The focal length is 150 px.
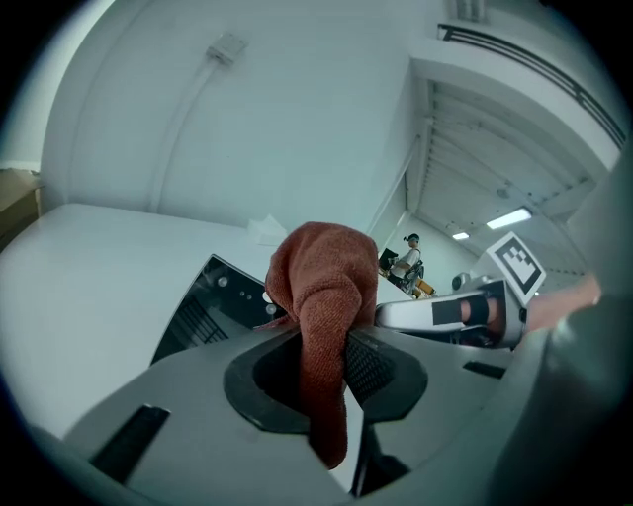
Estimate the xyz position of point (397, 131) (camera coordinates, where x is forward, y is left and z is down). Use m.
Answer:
(1.048, -0.712, -1.076)

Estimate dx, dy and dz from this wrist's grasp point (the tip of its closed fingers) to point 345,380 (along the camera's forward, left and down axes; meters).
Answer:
(-0.033, -0.009, 0.031)

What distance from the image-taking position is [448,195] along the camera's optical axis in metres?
2.63

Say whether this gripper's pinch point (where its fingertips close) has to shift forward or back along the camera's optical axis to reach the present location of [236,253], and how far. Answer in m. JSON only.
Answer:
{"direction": "forward", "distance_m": 0.231}

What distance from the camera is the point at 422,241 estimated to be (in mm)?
4043

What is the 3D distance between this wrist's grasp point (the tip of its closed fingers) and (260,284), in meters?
0.06

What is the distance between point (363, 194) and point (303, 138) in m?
0.84

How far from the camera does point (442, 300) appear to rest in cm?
10.1

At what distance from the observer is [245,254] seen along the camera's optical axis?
1.173ft

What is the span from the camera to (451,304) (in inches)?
3.78

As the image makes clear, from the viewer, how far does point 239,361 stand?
0.05m

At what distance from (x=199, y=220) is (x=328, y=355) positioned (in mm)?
514

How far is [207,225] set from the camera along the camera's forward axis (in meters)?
0.39

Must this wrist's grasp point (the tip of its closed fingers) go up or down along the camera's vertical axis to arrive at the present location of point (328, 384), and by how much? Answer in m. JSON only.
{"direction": "down", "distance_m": 0.025}

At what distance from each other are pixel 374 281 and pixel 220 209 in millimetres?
543

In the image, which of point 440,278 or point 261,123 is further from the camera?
point 440,278

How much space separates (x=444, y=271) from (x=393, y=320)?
516.3 centimetres

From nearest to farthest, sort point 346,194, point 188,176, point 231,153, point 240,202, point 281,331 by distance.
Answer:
point 281,331 < point 188,176 < point 231,153 < point 240,202 < point 346,194

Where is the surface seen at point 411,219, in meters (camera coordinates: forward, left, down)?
(4.270, -2.985, -0.977)

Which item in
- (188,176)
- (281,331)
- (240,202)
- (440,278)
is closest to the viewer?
(281,331)

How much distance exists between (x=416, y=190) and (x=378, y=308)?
4.01 meters

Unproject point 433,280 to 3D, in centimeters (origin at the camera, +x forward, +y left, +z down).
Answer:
(375.4, -342.5, 88.9)

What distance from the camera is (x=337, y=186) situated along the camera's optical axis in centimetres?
88.9

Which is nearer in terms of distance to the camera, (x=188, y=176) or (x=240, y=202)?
(x=188, y=176)

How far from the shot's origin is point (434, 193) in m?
2.96

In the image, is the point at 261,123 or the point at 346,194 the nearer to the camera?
the point at 261,123

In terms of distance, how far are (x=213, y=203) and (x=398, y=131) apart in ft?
5.17
